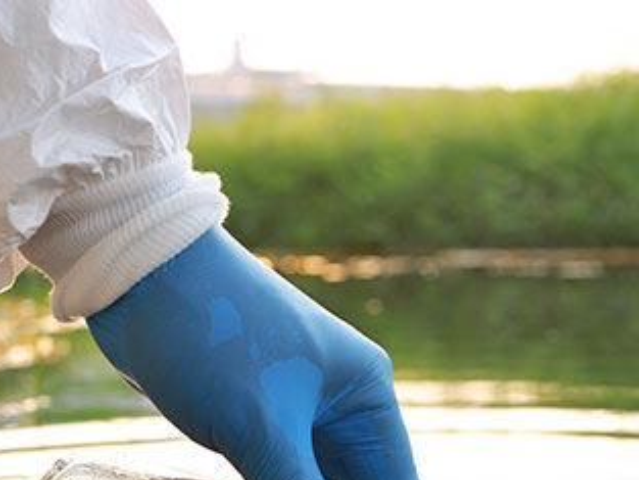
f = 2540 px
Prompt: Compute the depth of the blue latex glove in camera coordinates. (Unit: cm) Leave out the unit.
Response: 84.1

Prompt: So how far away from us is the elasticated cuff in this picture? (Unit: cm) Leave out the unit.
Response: 84.2

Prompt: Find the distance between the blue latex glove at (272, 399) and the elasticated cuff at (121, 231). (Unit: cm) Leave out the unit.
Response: 7.5

